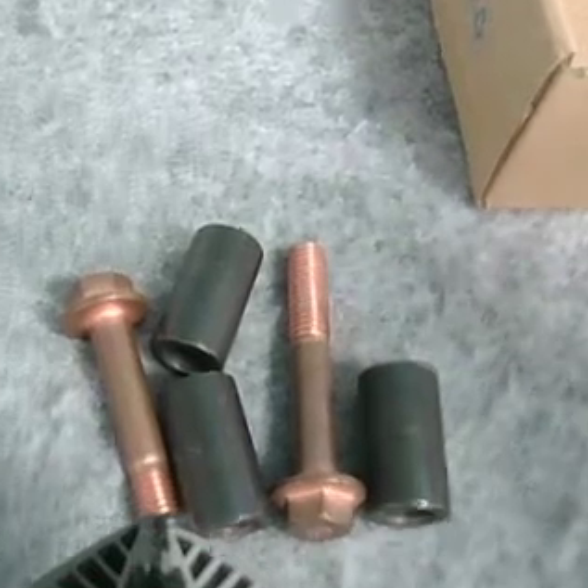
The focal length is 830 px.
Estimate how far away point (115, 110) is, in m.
0.23
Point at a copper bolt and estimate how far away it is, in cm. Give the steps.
Location: (108, 306)
Opposite edges: (99, 272), (135, 509)
Apparent span = sqrt((135 - 99)^2 + (509 - 272)^2) = 240 px
Real span ≈ 5.5 cm
Depth = focal length * real span / apparent span = 830 * 5.5 / 240 = 19.0 cm
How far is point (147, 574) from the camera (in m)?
0.12
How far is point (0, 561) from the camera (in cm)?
17.7
